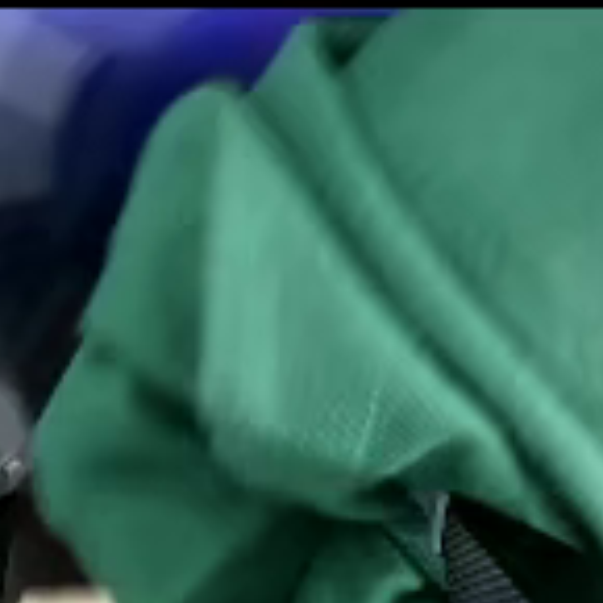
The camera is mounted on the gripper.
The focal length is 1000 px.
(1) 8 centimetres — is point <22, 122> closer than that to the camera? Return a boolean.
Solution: False
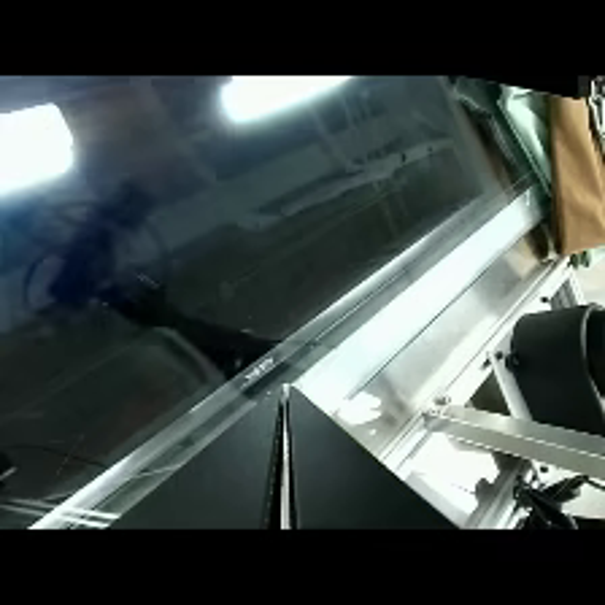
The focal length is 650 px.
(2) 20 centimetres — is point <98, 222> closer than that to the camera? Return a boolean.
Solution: False
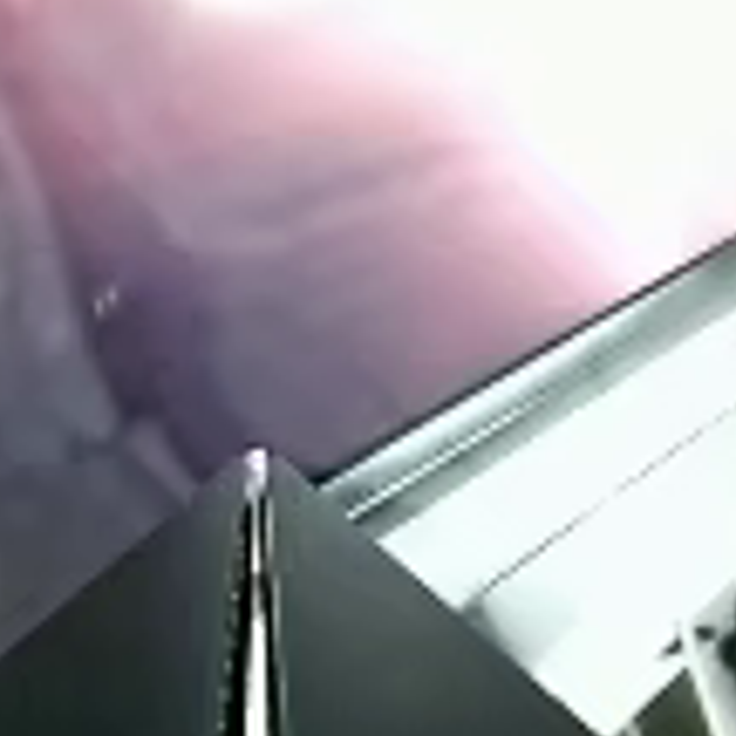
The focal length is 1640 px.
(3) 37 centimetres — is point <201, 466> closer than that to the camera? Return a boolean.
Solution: False
